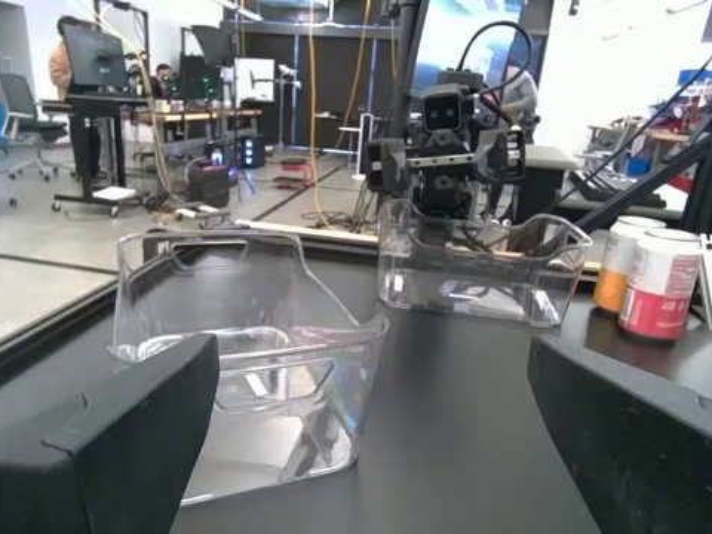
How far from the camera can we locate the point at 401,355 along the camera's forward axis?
0.507m

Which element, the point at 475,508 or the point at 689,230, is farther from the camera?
the point at 689,230

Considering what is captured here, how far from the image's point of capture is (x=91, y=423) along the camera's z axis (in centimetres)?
6.3

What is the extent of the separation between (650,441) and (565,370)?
0.87 inches

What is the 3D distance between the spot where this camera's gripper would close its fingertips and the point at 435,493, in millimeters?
257

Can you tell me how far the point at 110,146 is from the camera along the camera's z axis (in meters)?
4.431

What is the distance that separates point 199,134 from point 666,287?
15.857 ft

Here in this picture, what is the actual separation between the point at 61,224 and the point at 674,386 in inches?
190.38

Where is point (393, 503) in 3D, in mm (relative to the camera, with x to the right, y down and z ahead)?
(24, 155, 313)

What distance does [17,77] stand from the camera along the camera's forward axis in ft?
14.807

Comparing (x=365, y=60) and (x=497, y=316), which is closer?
(x=497, y=316)

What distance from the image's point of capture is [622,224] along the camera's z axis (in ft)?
2.092

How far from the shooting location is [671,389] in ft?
0.256

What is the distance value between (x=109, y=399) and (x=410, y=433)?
0.344 meters

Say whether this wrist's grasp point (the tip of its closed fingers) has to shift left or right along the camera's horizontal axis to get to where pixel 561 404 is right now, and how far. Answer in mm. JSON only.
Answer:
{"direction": "right", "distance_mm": 34}

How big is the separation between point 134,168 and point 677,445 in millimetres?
5567

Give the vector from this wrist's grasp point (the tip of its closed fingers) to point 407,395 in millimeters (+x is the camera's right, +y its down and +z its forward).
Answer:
(40, 96, 326)

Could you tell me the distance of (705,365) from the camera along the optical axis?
21.06 inches

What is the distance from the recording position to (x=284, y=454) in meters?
0.333

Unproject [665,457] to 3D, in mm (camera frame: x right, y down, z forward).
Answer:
(45, 28, 70)

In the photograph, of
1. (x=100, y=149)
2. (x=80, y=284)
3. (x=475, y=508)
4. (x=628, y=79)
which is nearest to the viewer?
(x=475, y=508)

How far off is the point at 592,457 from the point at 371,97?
15.858 feet

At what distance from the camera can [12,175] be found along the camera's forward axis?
15.917 ft

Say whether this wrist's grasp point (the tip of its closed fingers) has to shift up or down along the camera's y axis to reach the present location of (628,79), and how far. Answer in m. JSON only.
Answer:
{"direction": "up", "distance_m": 1.505}

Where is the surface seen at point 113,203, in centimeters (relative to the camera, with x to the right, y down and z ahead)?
(-239.9, -62.2, 465.5)

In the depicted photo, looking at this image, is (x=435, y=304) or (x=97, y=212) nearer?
(x=435, y=304)

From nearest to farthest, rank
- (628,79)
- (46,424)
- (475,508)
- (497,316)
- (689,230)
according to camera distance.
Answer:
(46,424)
(475,508)
(497,316)
(689,230)
(628,79)
